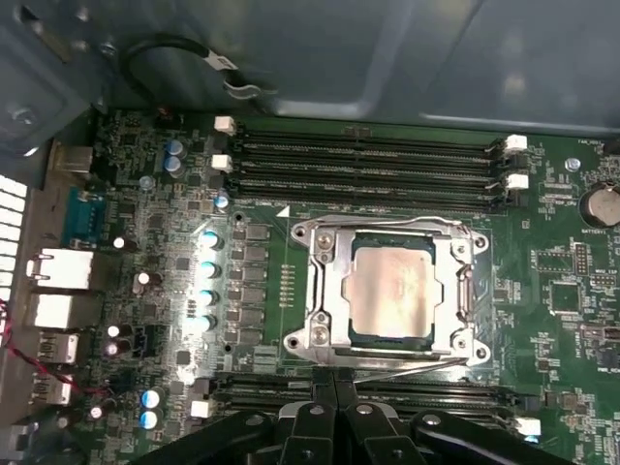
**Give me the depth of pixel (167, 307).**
About 192 millimeters from the camera.

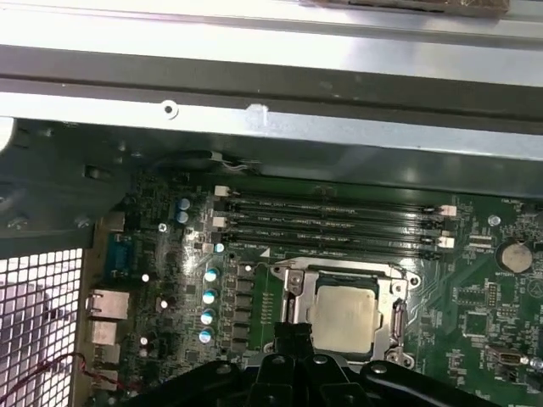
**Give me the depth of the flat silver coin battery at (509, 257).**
About 224 millimeters from the camera.

